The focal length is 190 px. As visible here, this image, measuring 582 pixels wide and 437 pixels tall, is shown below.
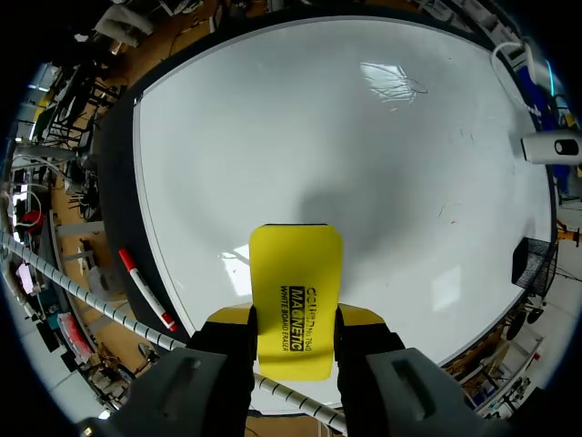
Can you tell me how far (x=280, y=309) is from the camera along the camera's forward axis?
0.09m

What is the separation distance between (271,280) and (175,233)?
0.536 ft

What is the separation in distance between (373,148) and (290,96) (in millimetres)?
103

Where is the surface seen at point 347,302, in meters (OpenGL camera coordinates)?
(0.055, -0.084, -0.184)

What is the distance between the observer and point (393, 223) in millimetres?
176

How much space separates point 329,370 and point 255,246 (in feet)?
0.28

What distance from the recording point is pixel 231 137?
0.587 ft

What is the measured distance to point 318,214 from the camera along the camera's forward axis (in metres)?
0.18

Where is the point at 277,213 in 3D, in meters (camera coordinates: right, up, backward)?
(-0.017, 0.009, -0.182)

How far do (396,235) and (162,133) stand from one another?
0.30m

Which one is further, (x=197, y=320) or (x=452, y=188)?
(x=197, y=320)

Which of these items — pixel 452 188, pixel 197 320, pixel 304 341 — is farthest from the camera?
pixel 197 320

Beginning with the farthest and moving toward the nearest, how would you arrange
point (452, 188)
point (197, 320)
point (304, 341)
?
point (197, 320) > point (452, 188) > point (304, 341)

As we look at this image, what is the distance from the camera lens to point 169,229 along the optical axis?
0.19m

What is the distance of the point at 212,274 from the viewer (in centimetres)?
19.1

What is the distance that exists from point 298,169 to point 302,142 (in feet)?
0.09

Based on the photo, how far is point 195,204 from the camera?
18.6 centimetres

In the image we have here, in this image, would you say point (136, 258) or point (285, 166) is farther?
point (136, 258)

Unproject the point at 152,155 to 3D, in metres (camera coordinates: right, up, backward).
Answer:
(-0.186, 0.088, -0.186)

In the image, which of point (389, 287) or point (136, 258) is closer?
point (389, 287)

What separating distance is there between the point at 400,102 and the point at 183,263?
12.36 inches

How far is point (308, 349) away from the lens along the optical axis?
8.8 centimetres

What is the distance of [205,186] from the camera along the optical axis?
0.18m
